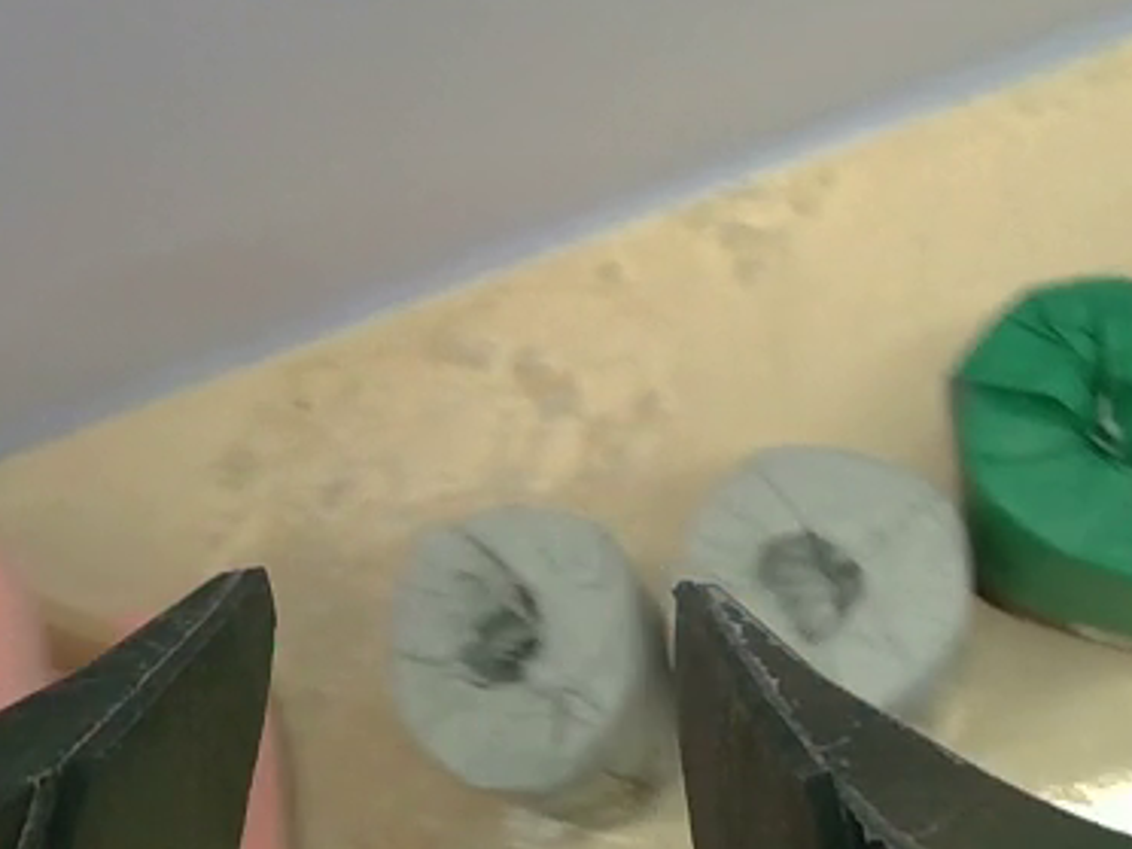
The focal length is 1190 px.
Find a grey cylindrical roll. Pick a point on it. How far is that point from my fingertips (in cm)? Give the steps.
Where the fingertips would meet: at (467, 604), depth ≈ 14.8 cm
Grey cylindrical roll: at (531, 670), depth ≈ 42.4 cm
Ahead = object depth - fingertip depth = 42.4 - 14.8 = 27.6 cm
Right of the fingertips ≈ 0.7 cm
Down from the fingertips ≈ 6.9 cm
Distance = √(ahead² + right² + down²) = √(27.6² + 0.7² + 6.9²) = 28.5 cm
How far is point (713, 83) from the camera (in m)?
0.58
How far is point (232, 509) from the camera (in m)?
0.64
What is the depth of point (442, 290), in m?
0.65
